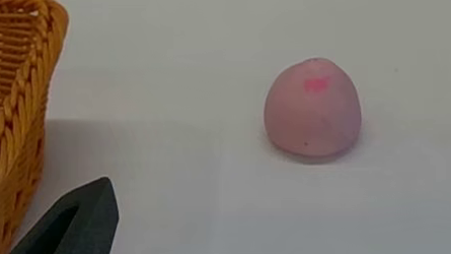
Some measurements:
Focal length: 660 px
<question>Let me know whether the peach at <313, 110> exceeds 4 centimeters in width. Answer yes or no.</question>
<answer>Yes.</answer>
<question>Camera distance of the peach at <313, 110>?</question>
<answer>Around 37.6 centimeters.</answer>
